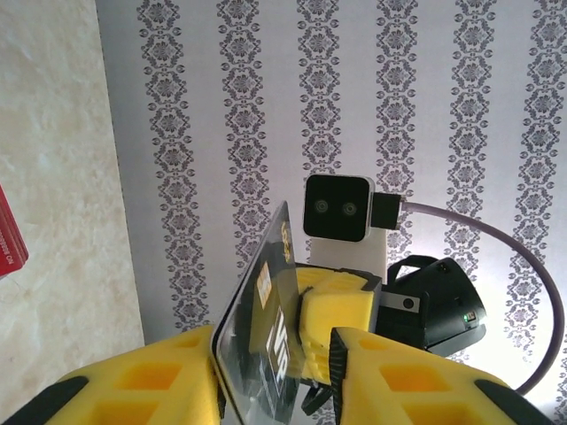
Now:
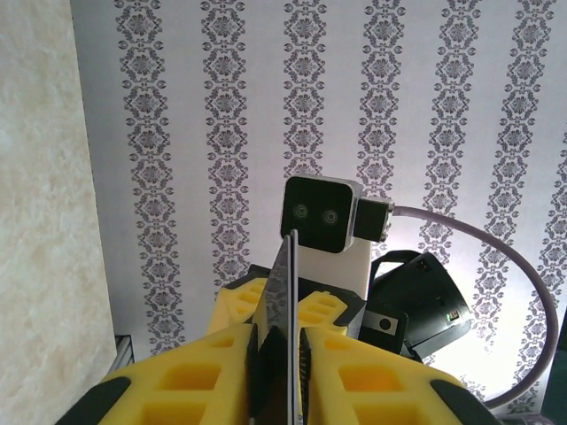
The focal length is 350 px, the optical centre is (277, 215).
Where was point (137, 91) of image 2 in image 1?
[162, 112]
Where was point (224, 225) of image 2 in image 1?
[247, 236]
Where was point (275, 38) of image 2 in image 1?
[290, 54]
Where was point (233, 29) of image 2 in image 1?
[249, 49]
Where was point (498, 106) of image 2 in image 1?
[520, 107]
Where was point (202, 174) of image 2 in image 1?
[225, 188]
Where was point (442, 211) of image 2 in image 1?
[467, 215]
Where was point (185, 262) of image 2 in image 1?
[211, 274]
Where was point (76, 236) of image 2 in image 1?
[108, 250]
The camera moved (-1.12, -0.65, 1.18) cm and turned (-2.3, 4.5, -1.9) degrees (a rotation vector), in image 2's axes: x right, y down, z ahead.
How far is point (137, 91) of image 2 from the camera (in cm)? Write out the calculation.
Same point in image 1: (162, 112)
Lens distortion: small
Corrected for the turn = (162, 112) rotated by (2.3, -4.5, 1.9) degrees = (133, 89)
Disparity in x = 133 - 137 = -4 px, too small to triangulate
Depth by eye ≈ 57.4 cm
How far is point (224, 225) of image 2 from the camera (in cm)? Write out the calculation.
Same point in image 1: (247, 236)
Lens distortion: small
Corrected for the turn = (247, 236) rotated by (2.3, -4.5, 1.9) degrees = (219, 221)
Disparity in x = 219 - 224 = -5 px, too small to triangulate
Depth by eye ≈ 64.6 cm
